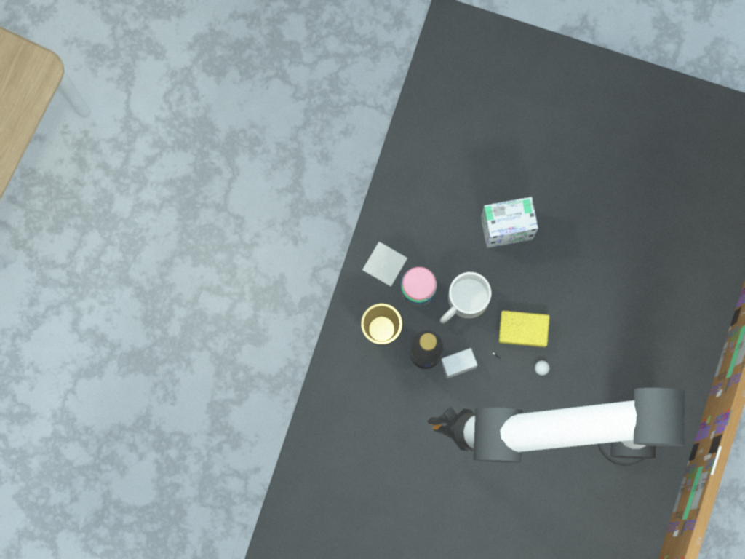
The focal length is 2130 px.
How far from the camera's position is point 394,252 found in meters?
4.134

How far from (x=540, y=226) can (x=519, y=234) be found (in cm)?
12.7

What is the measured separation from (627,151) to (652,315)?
12.84 inches

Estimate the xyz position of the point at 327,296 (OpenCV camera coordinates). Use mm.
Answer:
(-105, 39, 4908)

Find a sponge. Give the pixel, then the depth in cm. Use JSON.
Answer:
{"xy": [524, 329], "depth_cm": 408.0}

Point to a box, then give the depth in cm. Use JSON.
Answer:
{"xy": [458, 363], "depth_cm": 404.9}

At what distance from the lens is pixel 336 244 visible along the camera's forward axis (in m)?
4.924

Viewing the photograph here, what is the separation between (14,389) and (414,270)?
1268 millimetres

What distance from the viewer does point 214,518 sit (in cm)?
484.3

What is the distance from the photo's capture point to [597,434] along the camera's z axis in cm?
355.5

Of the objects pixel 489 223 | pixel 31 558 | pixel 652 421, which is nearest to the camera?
pixel 652 421

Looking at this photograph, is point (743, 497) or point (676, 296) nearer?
point (676, 296)

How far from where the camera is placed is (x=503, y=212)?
4002 millimetres

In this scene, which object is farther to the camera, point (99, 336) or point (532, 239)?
point (99, 336)

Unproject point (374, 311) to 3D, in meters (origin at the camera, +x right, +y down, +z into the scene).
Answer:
(0.003, 0.062, 4.061)

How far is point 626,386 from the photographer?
13.456 ft

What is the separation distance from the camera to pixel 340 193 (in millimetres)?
4939

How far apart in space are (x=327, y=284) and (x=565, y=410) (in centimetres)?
139.1

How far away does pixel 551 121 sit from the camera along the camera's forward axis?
416.9 cm
